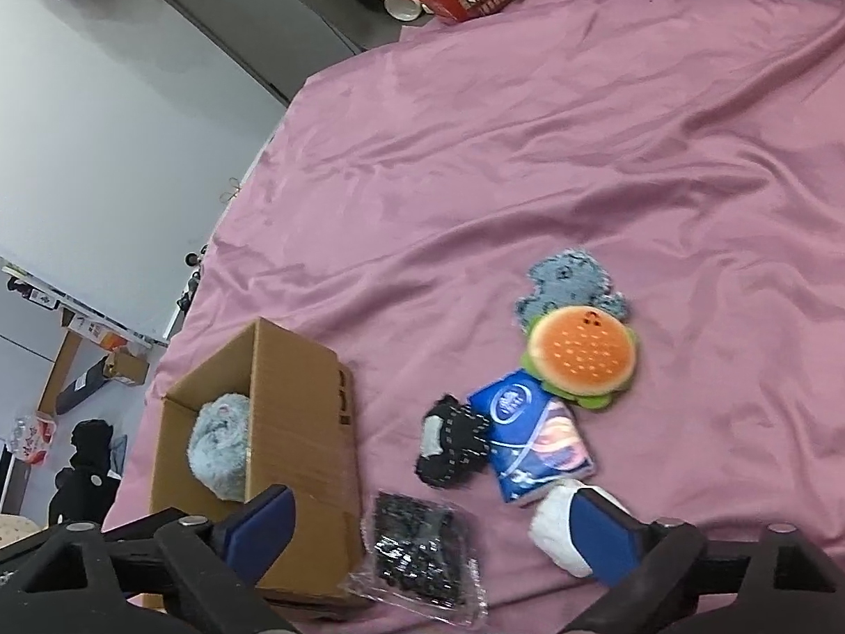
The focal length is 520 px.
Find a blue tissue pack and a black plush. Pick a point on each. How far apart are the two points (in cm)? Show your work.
Blue tissue pack: pixel (537, 442), depth ≈ 28.4 cm
Black plush: pixel (451, 442), depth ≈ 31.2 cm
Gap across the image ≈ 4.7 cm
Depth gap = 31.2 − 28.4 = 2.8 cm
Straight-line distance = √(gap across the image² + depth gap²) = √(4.7² + 2.8²) = 5.5 cm
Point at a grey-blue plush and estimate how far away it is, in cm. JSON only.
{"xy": [568, 278], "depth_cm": 30.9}
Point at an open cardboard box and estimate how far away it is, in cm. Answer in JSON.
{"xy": [304, 412], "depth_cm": 35.5}
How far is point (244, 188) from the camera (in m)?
0.679
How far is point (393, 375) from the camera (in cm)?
39.5
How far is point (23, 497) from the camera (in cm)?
218.6
